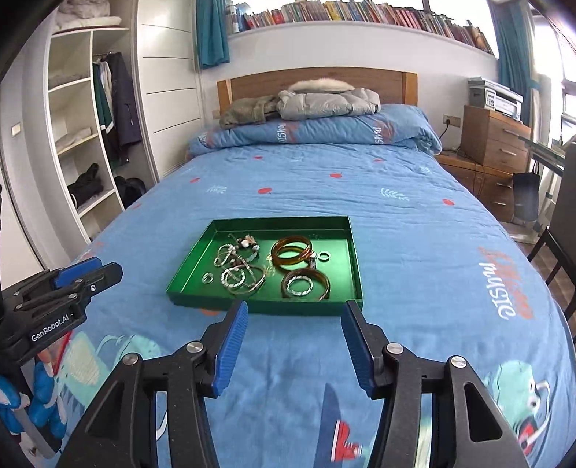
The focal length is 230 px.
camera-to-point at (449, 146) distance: 56.1 in
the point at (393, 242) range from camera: 16.5 in
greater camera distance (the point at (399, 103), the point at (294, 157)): the point at (399, 103)
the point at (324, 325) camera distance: 11.1 in
